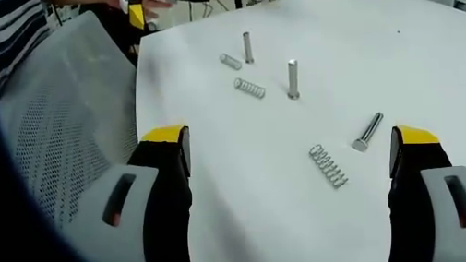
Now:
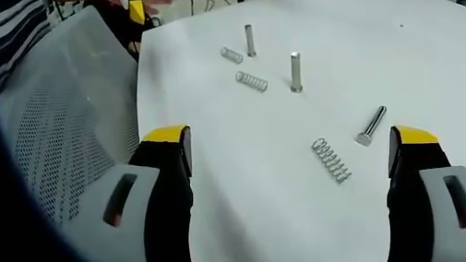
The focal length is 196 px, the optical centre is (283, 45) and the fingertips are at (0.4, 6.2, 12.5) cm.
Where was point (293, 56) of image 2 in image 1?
[291, 64]
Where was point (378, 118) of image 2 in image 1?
[375, 124]
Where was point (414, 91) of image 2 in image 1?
[411, 97]
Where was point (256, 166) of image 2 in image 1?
[255, 172]
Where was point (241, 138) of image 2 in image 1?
[239, 144]
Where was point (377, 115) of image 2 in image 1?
[374, 122]
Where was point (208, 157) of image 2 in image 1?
[207, 162]
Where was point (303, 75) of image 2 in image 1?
[300, 82]
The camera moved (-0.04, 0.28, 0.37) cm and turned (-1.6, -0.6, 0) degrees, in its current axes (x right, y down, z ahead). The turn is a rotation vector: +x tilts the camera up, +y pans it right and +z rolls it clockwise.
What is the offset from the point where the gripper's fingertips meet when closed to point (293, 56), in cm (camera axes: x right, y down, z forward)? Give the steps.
Same point in image 1: (291, 64)
Lens distortion: small
With the camera's turn undone = (291, 64) rotated by (1.6, 0.6, 0) degrees = (293, 58)
Shift in y = 58 − 56 = 2 px, too small to triangulate
Estimated depth ≈ 24.1 cm
Right of the camera = (x − centre x) × depth ÷ focal length = (293 − 283) × 24.1 ÷ 196 = 1.2 cm
Down from the camera = (y − centre y) × depth ÷ focal length = (56 − 45) × 24.1 ÷ 196 = 1.4 cm
Offset = (right, down, depth) − fingertips = (1.2, 1.4, 24.1) − (0.4, 6.2, 12.5) = (0.8, -4.8, 11.6) cm
Between the fingers? no
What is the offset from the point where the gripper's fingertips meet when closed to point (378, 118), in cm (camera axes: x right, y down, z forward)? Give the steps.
Same point in image 1: (375, 124)
Lens distortion: too large to triangulate
Estimated depth ≈ 20.1 cm
Right of the camera ≈ 11.2 cm
Down from the camera ≈ 8.6 cm
Offset = (right, down, depth) − fingertips = (11.2, 8.6, 20.1) − (0.4, 6.2, 12.5) = (10.8, 2.4, 7.6) cm
Between the fingers? no
